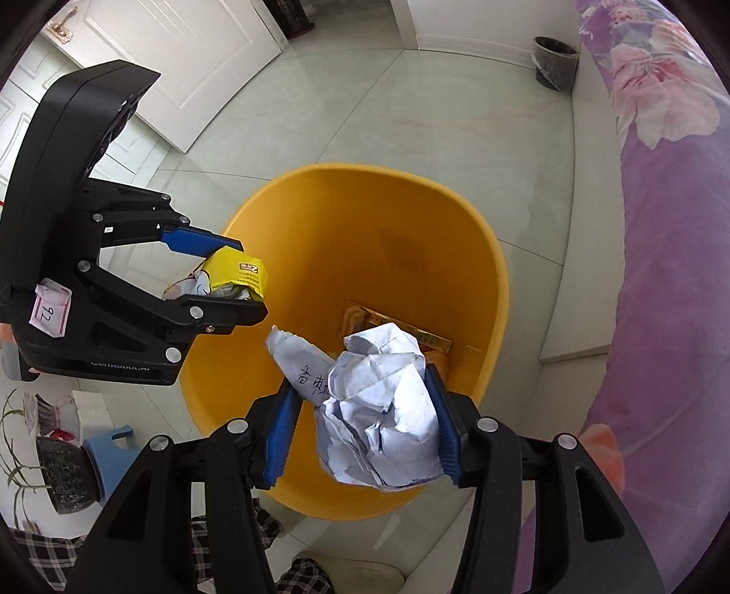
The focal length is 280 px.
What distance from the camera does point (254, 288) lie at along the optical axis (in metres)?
0.14

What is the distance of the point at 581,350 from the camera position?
0.881 ft

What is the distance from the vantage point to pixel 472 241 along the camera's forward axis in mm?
157

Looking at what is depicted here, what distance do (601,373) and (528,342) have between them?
0.24m

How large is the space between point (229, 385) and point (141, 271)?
0.97 m

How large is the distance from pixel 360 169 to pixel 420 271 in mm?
136

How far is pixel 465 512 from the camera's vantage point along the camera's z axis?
0.37m

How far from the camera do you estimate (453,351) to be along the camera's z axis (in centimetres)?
31.5

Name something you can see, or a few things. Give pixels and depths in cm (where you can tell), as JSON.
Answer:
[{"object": "purple flowered cover", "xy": [676, 229]}, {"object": "white door", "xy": [182, 69]}, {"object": "bag", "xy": [233, 275], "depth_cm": 14.0}, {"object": "blue stool", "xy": [109, 444]}, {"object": "crumpled white paper wad", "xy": [379, 412], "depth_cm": 8.5}, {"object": "small dark bin", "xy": [555, 62]}]

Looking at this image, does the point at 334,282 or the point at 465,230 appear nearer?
the point at 465,230

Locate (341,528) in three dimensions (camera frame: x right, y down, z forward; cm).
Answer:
(-4.9, 47.4, 43.1)

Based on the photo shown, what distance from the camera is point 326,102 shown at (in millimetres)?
776

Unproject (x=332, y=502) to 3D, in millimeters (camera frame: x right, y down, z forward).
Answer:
(-18, 115, 126)

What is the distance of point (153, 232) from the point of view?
13.1 cm

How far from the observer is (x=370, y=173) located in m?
0.17

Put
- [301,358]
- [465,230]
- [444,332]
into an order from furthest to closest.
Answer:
[444,332] → [465,230] → [301,358]

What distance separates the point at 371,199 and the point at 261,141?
83.1 cm

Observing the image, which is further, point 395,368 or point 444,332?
point 444,332
